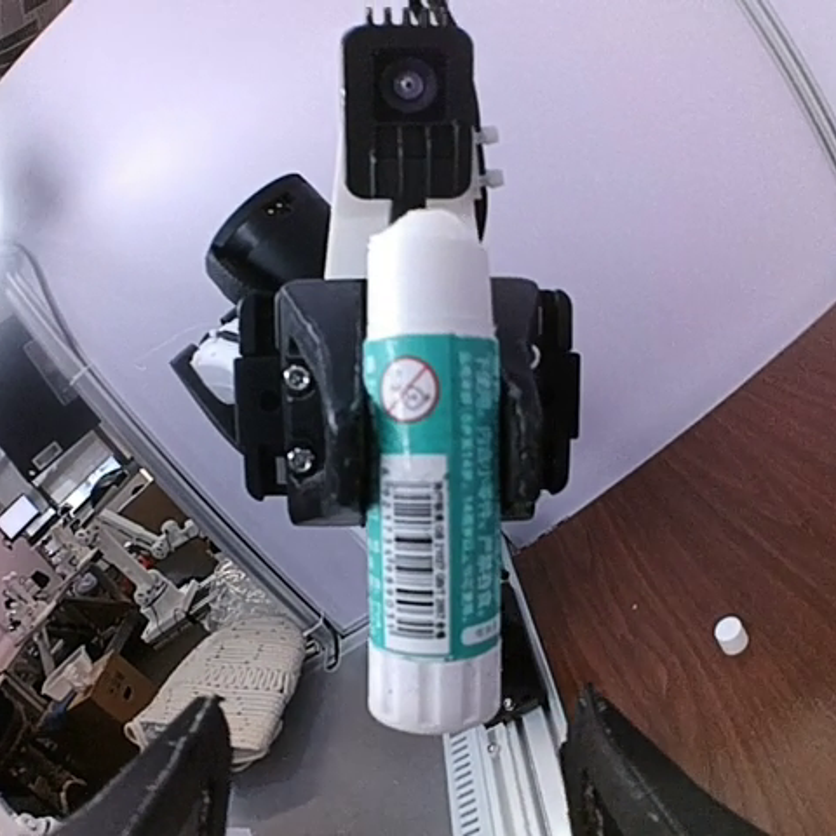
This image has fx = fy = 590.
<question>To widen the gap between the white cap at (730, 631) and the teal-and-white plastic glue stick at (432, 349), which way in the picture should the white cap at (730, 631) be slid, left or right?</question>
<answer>Right</answer>
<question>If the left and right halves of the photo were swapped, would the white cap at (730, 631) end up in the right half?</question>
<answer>No</answer>
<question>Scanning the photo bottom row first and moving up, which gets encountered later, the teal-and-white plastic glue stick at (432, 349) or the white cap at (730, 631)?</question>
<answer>The teal-and-white plastic glue stick</answer>
